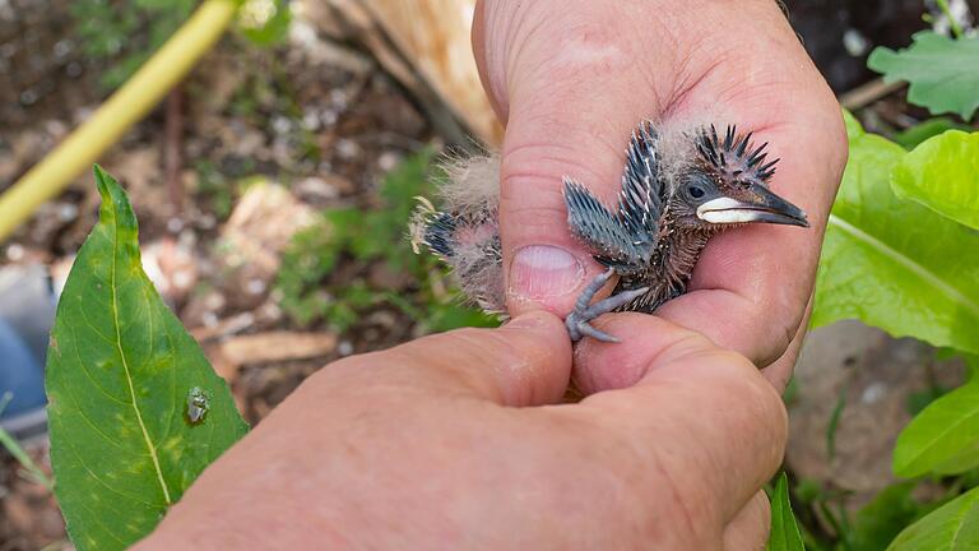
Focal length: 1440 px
estimated width of the bird chick at (629, 232): 2.0 in
distance camera to the bird chick at (629, 232): 13.7 in
real length of the bird chick at (629, 232): 3.7 in
